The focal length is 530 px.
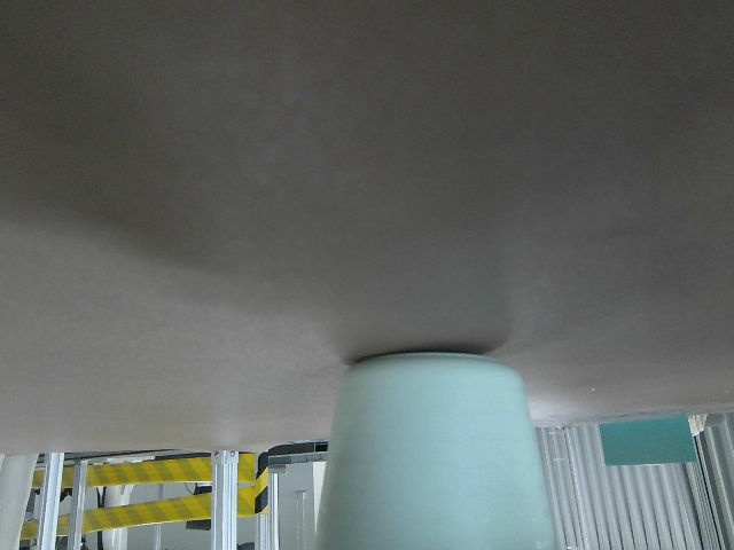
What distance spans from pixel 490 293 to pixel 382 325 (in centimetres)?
3.0

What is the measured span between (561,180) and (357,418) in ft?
0.306

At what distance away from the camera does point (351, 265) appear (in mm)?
83

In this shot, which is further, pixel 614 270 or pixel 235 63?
pixel 614 270

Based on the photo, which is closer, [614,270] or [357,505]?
[614,270]

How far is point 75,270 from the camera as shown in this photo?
3.04 inches

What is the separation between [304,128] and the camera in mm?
48

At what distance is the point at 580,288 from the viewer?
104 millimetres

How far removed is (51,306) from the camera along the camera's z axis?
0.093 meters

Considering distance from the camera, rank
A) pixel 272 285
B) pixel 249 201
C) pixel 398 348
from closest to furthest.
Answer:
pixel 249 201 < pixel 272 285 < pixel 398 348

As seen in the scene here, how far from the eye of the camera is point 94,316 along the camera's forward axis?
0.330 ft

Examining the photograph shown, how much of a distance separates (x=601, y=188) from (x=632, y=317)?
8.3 cm

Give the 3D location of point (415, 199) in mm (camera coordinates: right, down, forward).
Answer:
(6, -9, 63)

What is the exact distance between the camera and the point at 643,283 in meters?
0.104

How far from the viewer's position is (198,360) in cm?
14.9

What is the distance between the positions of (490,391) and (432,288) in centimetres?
5.4

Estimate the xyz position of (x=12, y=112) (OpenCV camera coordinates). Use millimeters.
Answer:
(-29, -14, 44)

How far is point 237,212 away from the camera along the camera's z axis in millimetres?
63

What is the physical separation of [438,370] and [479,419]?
0.052 feet

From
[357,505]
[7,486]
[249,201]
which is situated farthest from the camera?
[7,486]

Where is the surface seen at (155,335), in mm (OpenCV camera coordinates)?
(-47, 13, 118)

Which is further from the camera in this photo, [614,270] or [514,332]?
[514,332]
